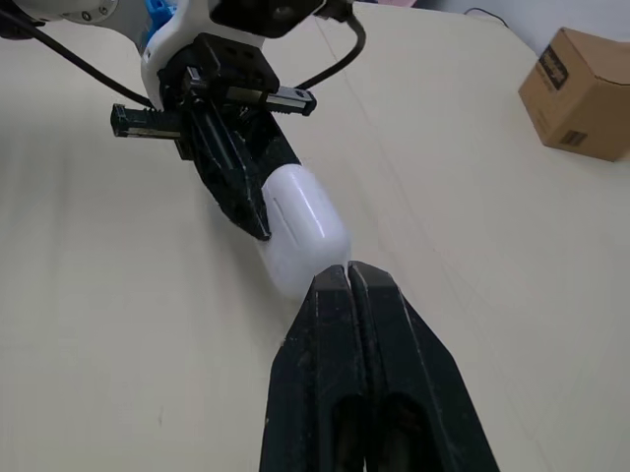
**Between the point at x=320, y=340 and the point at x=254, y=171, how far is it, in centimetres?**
11.3

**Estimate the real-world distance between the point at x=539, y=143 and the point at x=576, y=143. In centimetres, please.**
4.5

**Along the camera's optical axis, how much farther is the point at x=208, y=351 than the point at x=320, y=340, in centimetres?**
19.6

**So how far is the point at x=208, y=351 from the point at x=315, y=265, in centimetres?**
16.0

